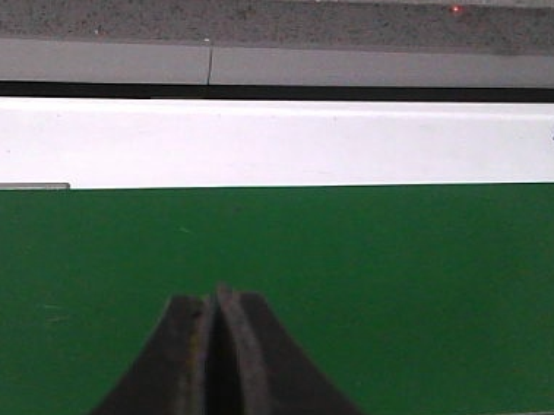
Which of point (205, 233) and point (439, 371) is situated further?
point (205, 233)

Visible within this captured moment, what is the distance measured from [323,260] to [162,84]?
263mm

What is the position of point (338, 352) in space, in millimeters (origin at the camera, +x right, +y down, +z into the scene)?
(28, 68, 343)

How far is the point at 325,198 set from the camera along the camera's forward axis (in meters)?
0.419

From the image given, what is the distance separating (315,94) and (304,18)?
8.2 cm

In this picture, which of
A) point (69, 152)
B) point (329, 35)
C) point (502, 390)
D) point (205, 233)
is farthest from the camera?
point (329, 35)

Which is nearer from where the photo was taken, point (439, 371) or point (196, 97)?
point (439, 371)

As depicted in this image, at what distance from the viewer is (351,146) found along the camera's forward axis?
1.866 feet

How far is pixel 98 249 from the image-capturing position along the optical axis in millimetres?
366

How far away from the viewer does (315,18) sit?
545mm

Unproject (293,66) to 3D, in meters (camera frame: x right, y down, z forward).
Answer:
(0.013, -0.115, 0.584)

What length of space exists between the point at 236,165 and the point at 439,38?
0.625 feet

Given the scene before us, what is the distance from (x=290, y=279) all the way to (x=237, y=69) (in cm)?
25.9

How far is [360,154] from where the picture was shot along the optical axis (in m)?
0.564

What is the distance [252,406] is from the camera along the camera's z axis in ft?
0.260

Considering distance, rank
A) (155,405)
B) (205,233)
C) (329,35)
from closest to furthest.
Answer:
(155,405) → (205,233) → (329,35)

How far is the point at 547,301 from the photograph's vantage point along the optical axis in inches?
15.20

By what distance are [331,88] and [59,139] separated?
23.0 cm

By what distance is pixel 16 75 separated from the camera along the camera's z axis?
548 millimetres

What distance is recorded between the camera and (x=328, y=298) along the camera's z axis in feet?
1.199

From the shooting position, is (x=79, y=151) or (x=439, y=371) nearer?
(x=439, y=371)

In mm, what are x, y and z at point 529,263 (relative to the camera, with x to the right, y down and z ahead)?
(135, 30, 405)

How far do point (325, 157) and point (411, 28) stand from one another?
4.73 inches
